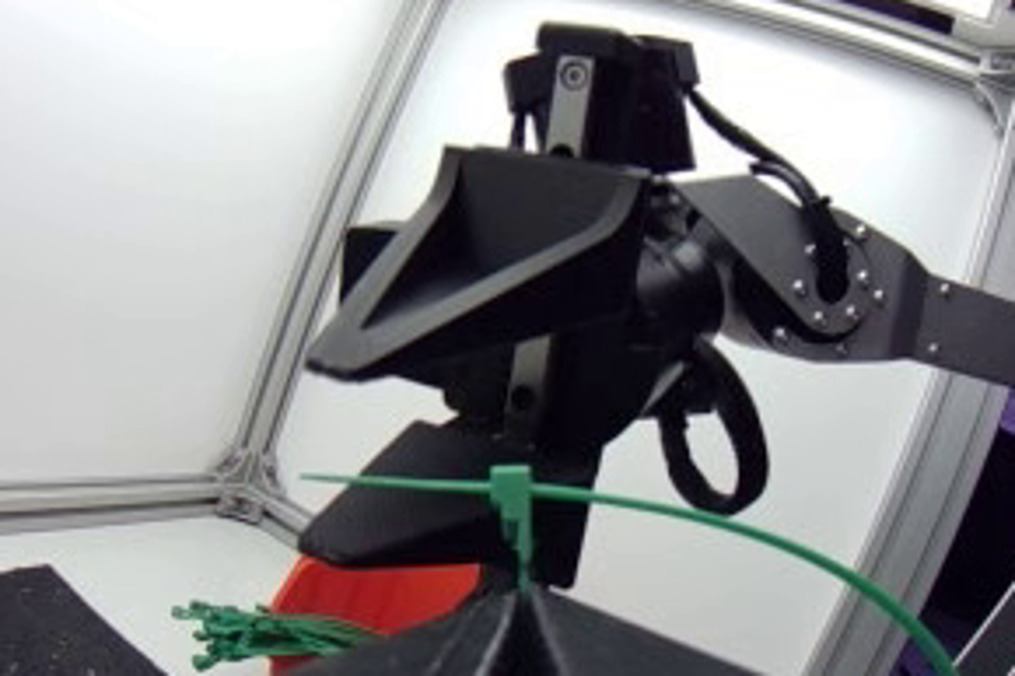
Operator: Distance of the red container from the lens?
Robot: 29.2 inches.
